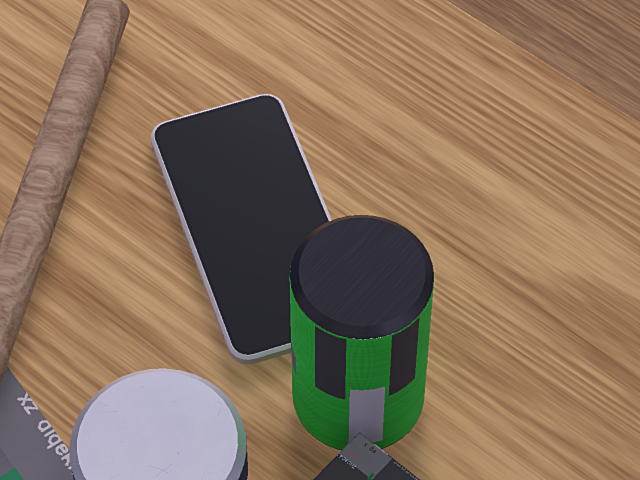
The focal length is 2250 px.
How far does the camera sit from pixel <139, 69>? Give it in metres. 1.236 m.
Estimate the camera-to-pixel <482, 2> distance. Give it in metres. 2.437 m.
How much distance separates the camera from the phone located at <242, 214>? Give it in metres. 1.176 m.
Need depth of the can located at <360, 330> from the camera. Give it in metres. 1.010 m.
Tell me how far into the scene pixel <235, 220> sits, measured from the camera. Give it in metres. 1.174 m.
